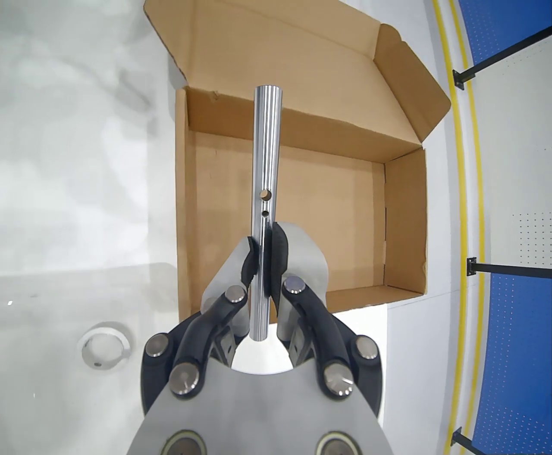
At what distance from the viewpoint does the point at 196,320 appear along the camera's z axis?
7.5 centimetres

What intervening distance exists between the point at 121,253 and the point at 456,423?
2.73 meters

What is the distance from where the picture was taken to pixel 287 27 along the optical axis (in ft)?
0.94

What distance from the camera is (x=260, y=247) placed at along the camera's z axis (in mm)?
118

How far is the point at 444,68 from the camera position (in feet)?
4.50

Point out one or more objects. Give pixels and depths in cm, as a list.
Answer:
- shiny metal tube [267, 163]: 10.4 cm

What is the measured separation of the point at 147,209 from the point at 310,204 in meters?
0.20

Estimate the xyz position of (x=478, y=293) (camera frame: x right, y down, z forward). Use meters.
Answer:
(1.666, 0.439, 1.513)

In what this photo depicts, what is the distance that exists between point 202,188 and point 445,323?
6.348 feet

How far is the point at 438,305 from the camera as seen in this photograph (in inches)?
54.60

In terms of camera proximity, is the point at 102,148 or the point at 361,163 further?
the point at 361,163

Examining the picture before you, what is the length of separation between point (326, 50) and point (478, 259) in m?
1.99

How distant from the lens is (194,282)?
0.768 feet

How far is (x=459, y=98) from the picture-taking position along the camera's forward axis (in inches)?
53.97

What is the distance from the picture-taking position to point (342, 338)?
0.237 ft

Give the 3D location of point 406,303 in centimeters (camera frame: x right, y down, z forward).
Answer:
(87.2, 41.9, 127.0)

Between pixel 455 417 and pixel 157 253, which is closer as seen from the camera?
pixel 157 253

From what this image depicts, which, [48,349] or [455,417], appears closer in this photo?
[48,349]
